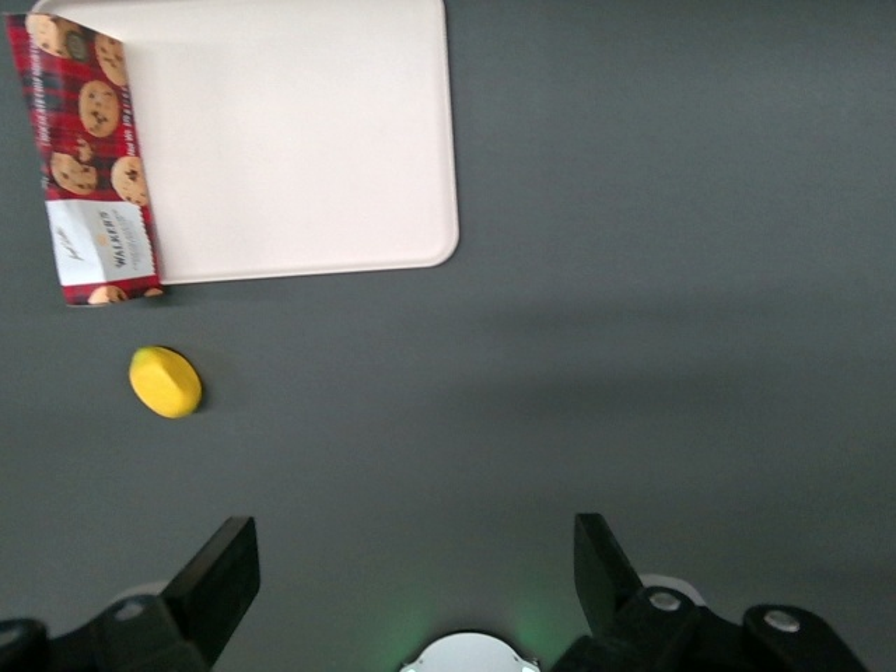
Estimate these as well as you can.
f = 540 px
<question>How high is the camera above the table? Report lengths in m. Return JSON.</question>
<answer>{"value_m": 0.558}</answer>
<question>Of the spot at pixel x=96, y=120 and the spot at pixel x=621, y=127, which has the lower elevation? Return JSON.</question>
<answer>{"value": "spot at pixel x=621, y=127"}</answer>
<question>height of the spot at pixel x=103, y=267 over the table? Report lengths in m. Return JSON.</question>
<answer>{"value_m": 0.088}</answer>
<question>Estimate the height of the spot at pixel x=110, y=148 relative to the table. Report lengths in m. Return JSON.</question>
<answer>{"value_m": 0.034}</answer>
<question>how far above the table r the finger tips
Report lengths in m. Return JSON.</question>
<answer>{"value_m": 0.417}</answer>
